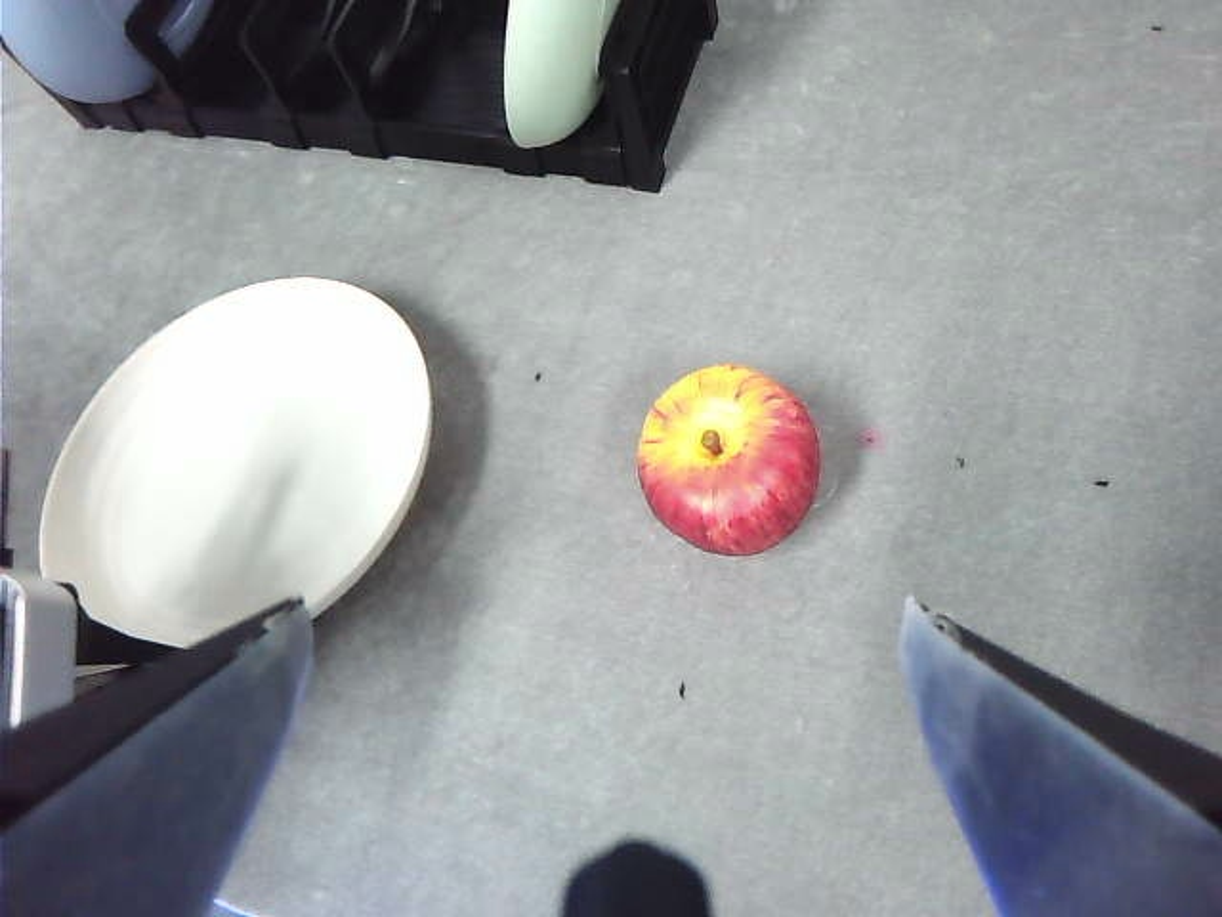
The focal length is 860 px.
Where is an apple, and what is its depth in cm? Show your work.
Location: (728, 453)
Opposite edges: (646, 418), (812, 501)
Apparent span = √((812 − 646)² + (501 − 418)²) = 186 px
True span ≈ 7.0 cm
Distance = focal length × true span ÷ apparent span = 860 × 7.0 ÷ 186 = 32.4 cm
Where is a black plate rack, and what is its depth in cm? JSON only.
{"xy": [371, 77], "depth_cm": 47.6}
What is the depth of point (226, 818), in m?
0.10
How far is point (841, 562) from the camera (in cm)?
35.3
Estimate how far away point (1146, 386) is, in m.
0.35
